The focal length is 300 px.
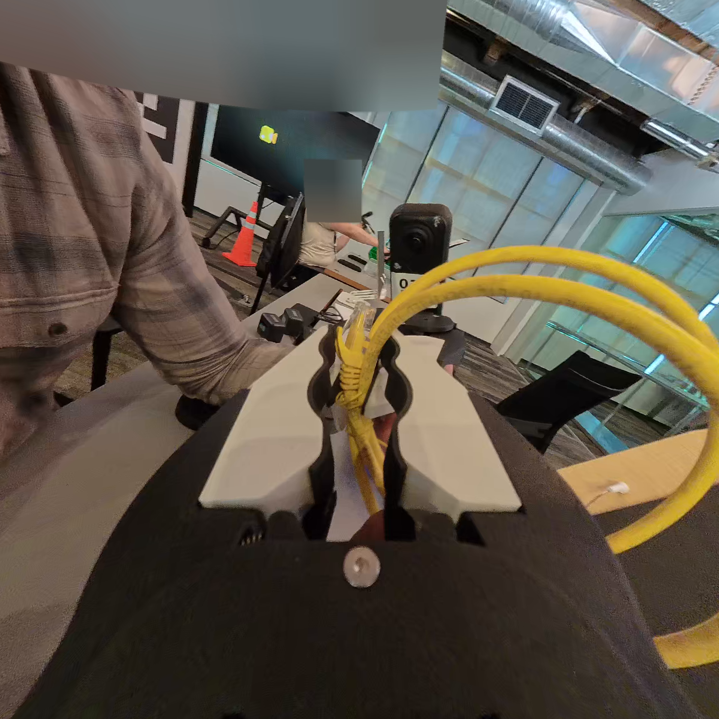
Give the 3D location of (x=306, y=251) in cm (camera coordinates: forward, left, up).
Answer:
(222.1, 38.7, 79.3)

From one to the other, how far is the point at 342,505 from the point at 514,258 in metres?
0.40

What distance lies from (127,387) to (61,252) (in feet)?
0.87

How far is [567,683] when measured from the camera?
3.9cm

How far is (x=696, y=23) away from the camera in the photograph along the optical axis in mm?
1839

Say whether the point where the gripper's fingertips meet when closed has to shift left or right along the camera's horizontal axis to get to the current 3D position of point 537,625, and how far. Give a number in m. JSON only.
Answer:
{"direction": "right", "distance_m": 0.025}

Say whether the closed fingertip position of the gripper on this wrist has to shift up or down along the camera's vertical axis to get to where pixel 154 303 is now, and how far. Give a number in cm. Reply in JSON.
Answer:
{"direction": "up", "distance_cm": 4.4}

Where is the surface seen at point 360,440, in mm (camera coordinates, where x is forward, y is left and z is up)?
(151, 0, -41)

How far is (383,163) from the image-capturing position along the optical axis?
179.02 inches

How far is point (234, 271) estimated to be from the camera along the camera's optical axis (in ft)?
10.82

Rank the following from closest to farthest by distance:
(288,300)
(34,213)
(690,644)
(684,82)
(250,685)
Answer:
(250,685)
(690,644)
(34,213)
(288,300)
(684,82)

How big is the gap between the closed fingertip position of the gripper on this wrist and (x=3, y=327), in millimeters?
259

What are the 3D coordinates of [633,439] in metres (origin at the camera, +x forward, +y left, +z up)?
(3.770, -3.419, -1.004)

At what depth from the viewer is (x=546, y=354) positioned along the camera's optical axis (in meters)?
4.97

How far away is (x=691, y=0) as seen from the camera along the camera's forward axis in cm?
173.8

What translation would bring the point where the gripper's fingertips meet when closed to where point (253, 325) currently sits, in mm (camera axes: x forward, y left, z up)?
(727, 309, 84)

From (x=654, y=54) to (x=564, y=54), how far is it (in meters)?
0.61

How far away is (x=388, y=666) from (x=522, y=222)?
5721 millimetres

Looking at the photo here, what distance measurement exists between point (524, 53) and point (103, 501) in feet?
15.36

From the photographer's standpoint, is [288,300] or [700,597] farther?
[288,300]

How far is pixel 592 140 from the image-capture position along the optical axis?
3.59 metres

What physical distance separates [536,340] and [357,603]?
5716 mm

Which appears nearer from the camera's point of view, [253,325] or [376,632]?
[376,632]

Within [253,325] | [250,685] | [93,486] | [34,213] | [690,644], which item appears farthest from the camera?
[253,325]

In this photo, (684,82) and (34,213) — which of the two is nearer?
(34,213)

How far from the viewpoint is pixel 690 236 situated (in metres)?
4.49

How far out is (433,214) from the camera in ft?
0.69
